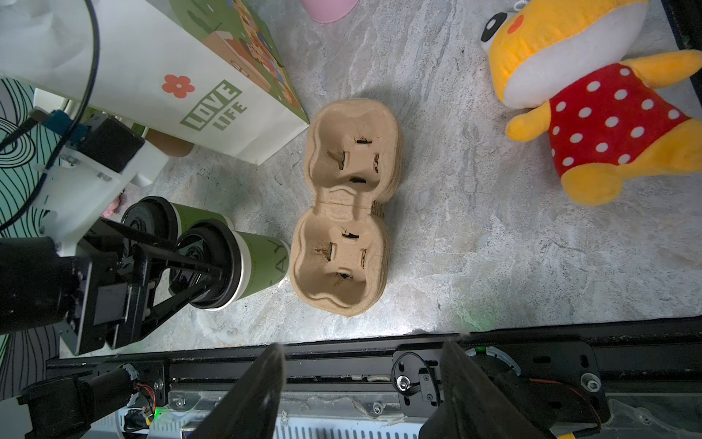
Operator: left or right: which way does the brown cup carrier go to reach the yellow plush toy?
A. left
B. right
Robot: B. right
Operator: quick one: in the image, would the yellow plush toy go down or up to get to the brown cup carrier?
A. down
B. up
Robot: A. down
